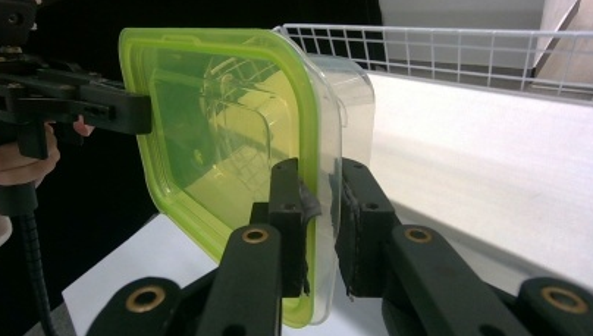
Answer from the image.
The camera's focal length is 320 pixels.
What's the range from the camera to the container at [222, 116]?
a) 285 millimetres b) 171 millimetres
b
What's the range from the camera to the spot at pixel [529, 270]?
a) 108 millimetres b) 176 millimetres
b
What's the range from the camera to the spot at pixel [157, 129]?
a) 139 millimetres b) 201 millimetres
b
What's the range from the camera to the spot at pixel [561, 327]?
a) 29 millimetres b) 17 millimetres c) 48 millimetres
c
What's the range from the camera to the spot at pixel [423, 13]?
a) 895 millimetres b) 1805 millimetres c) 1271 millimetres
b
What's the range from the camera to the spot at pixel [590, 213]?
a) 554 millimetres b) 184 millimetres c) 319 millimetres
b
